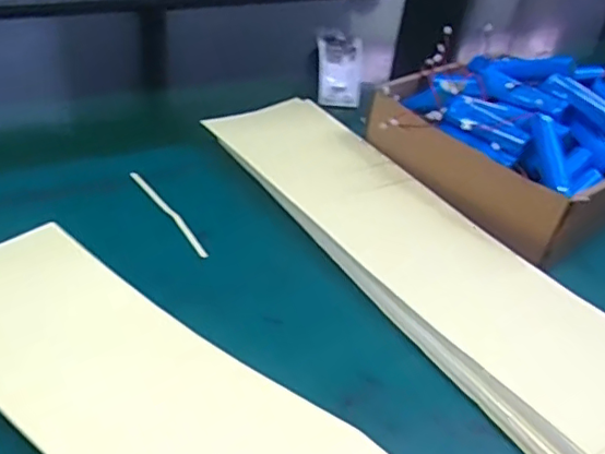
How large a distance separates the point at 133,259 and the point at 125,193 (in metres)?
0.081

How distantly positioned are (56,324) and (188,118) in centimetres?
111.8

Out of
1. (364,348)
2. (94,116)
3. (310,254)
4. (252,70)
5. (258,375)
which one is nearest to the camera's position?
(258,375)

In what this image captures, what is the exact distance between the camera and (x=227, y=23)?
128.2cm

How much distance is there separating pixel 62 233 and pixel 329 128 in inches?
10.00

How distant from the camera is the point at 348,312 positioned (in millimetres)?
418

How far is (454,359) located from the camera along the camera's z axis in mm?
379

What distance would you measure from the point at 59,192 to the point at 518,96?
0.370 metres

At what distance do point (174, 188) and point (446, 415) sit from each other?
0.915ft

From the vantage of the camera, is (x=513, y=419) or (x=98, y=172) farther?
(x=98, y=172)

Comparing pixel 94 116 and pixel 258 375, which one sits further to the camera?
pixel 94 116

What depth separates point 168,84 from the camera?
4.687 feet

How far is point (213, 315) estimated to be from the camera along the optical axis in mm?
394

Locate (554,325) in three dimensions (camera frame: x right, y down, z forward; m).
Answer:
(0.179, 0.070, 0.442)

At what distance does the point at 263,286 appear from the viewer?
16.70 inches

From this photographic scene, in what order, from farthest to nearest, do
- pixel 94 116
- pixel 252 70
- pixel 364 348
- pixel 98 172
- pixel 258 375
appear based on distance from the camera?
pixel 94 116
pixel 252 70
pixel 98 172
pixel 364 348
pixel 258 375

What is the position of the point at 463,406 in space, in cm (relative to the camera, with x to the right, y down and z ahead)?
(9.5, 10.6, 36.6)

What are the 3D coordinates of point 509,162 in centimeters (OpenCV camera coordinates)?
(15.2, -4.8, 45.8)

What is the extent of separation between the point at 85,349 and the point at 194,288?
8.2 centimetres

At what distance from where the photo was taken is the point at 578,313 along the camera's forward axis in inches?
16.88

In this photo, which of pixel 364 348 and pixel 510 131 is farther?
pixel 510 131

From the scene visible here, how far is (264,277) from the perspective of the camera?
432 millimetres

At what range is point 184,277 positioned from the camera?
0.424 meters
